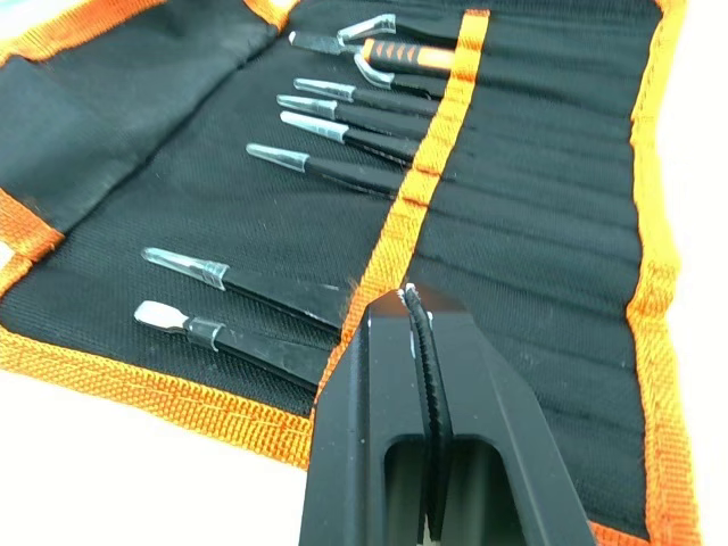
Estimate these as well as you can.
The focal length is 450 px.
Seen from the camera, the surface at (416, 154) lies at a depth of 5.6 inches.
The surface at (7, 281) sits 4.4 inches from the camera.
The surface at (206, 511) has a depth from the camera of 3.3 inches.
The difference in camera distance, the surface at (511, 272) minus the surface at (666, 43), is -2.0 inches.
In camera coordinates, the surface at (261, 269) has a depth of 4.7 inches.
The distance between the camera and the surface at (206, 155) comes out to 5.8 inches.
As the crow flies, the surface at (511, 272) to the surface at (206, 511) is 3.5 inches.
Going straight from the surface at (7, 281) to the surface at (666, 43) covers 9.1 inches.
